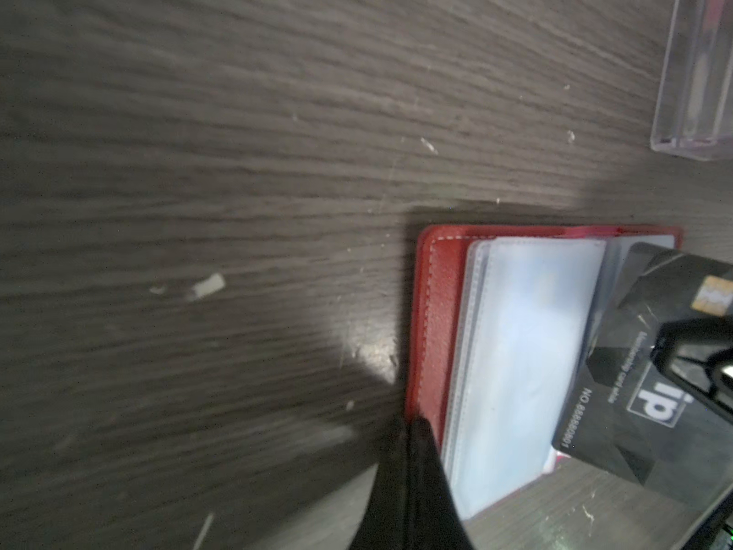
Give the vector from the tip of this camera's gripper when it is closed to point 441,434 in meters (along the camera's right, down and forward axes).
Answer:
(0.014, 0.001, 0.005)

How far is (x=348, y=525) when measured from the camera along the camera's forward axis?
99 millimetres

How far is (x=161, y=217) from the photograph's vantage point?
0.208 feet

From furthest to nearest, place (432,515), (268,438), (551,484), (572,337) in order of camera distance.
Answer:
(551,484), (572,337), (268,438), (432,515)

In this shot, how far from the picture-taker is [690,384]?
0.087m

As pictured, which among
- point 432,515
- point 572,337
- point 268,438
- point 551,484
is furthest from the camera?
point 551,484

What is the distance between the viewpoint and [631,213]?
0.122 metres

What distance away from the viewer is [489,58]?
0.263ft

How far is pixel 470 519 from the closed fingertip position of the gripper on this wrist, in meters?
0.063

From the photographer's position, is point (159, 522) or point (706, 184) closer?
point (159, 522)

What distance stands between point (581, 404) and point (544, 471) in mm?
37

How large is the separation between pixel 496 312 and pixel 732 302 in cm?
6.9

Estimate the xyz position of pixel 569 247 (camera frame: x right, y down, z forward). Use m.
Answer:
(0.069, -0.009, 0.096)

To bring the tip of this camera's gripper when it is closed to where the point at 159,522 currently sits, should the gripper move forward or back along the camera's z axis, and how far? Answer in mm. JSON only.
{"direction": "back", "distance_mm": 18}

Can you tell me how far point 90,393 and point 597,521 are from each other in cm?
25.5

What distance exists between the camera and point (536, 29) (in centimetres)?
8.4

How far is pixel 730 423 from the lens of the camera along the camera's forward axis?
0.083 meters

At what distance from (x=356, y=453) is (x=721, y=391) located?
11.3 cm

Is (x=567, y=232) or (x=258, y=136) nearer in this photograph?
(x=258, y=136)

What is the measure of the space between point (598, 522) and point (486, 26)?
10.08 inches

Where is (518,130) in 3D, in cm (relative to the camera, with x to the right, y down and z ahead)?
(4.7, -4.2, 8.9)

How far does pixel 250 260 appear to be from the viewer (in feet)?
0.233

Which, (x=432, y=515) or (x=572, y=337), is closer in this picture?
(x=432, y=515)

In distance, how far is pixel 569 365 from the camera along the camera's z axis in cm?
11.1

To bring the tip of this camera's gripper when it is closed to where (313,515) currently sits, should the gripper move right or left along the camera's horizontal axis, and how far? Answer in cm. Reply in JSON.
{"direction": "left", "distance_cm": 2.6}

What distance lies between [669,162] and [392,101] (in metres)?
0.146

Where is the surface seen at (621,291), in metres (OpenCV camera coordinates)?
(0.090, 0.006, 0.098)
